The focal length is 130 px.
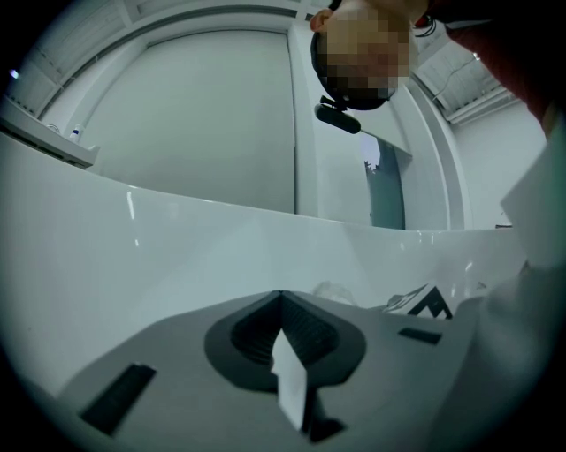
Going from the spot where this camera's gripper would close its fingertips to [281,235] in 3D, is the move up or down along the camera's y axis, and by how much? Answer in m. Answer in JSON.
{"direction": "up", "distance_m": 0.031}

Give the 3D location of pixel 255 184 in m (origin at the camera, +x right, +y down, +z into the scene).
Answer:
(-0.114, -0.159, 0.497)

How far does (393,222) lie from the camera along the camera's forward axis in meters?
0.940

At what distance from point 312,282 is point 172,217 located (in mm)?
342

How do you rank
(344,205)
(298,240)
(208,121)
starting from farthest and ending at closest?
(208,121), (344,205), (298,240)

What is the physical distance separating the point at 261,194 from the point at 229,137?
0.294 m

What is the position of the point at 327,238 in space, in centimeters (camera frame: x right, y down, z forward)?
(10.5, 3.4, 31.5)

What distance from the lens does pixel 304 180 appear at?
49.7cm

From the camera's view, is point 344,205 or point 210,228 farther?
point 344,205

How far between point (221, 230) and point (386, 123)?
1314 mm

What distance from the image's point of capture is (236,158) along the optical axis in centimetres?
48.5

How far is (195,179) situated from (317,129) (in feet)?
1.575

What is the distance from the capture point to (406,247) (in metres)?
0.379

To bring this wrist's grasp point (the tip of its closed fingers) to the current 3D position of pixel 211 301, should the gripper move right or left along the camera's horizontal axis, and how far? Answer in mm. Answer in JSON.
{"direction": "left", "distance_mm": 157}

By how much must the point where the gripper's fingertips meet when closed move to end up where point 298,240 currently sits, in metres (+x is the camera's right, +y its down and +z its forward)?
(0.023, -0.018, 0.187)

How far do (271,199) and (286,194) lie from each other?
0.226 ft

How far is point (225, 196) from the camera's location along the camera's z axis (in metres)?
0.465

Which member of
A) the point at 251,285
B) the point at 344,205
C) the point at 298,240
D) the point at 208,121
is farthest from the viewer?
the point at 208,121

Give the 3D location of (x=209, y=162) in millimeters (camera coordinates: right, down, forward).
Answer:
(-296, -245, 457)

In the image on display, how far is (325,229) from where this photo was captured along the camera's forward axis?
317 mm

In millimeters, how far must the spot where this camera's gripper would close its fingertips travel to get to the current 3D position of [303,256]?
189

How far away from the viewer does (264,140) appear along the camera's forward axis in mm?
519

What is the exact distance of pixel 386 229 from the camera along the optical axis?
0.364 meters

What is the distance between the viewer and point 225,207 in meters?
0.274

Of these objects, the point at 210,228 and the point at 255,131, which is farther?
the point at 255,131

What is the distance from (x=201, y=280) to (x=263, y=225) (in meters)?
0.175

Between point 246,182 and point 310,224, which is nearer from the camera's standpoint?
point 310,224
